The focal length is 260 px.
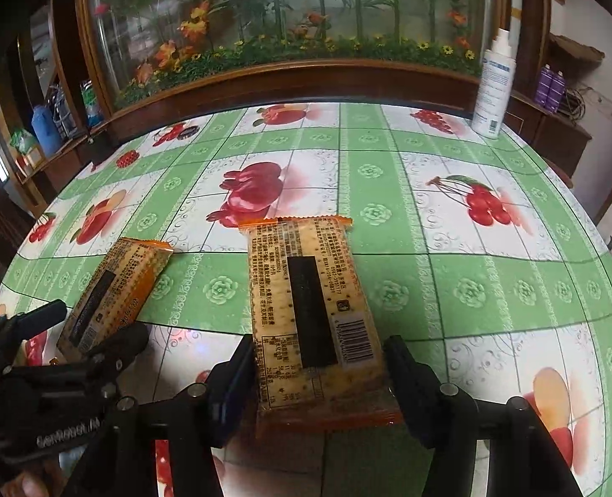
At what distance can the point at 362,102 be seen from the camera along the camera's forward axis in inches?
13.67

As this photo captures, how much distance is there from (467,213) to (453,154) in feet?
0.339

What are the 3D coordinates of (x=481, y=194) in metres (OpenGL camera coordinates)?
(0.157, 0.053, -0.193)

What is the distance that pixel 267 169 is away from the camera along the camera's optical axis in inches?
9.26

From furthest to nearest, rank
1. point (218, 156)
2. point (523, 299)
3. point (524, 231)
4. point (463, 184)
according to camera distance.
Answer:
point (218, 156) → point (463, 184) → point (524, 231) → point (523, 299)

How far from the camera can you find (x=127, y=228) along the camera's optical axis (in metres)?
0.207

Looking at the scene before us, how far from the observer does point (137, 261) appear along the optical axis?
0.485ft

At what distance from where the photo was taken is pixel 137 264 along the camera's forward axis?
0.479 feet

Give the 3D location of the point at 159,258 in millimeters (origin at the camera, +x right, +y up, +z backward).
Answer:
(-101, -5, -157)

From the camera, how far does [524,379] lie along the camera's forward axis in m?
0.091

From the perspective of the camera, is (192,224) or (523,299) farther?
(192,224)

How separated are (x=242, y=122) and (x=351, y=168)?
7.81 inches

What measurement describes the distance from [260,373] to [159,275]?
0.117 m

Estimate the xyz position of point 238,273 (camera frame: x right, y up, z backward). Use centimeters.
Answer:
(-4.2, -1.5, -15.8)

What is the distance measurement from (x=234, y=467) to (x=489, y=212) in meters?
0.249

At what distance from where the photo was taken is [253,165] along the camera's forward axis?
24.3 centimetres

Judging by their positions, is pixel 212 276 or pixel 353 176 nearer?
pixel 212 276

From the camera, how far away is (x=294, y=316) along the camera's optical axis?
0.108 m

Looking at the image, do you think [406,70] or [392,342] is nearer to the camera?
[392,342]

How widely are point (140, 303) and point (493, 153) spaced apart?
393 millimetres

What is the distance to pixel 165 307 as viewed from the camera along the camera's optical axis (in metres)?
0.145

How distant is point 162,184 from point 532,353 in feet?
1.161

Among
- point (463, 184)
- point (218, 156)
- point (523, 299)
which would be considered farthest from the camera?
point (218, 156)
